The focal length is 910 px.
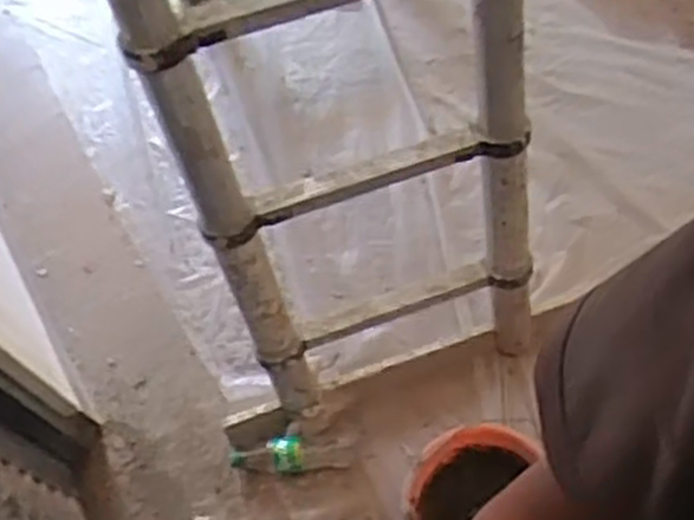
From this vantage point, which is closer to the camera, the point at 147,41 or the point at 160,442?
the point at 147,41

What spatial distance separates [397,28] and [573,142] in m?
0.425

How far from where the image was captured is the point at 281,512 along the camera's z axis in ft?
5.024

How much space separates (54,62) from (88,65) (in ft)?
0.232

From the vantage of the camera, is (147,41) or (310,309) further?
(310,309)

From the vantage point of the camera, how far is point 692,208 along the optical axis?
1.698 meters

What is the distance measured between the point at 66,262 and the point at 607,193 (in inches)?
41.23

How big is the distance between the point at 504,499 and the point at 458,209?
134.1cm

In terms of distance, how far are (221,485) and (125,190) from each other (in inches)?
24.70

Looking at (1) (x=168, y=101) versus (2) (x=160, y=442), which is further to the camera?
(2) (x=160, y=442)

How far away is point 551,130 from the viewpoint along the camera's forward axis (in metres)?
1.771

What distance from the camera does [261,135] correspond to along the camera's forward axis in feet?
5.695

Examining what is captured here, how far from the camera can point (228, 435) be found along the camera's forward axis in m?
1.564

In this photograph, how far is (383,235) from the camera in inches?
68.02

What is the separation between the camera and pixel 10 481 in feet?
4.011

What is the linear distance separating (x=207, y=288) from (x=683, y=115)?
3.229 feet

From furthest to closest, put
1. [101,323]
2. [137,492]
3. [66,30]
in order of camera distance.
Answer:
[66,30]
[101,323]
[137,492]

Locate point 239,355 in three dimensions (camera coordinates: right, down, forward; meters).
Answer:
(-0.194, 0.172, 1.657)

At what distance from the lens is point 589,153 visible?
5.747 ft

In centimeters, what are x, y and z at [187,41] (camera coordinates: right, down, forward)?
(-16.5, -22.6, 95.1)

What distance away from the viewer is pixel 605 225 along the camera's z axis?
170.0 cm

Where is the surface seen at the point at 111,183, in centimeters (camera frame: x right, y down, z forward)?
(-46.7, -15.1, 182.8)

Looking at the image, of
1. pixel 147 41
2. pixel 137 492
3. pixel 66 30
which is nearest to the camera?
pixel 147 41
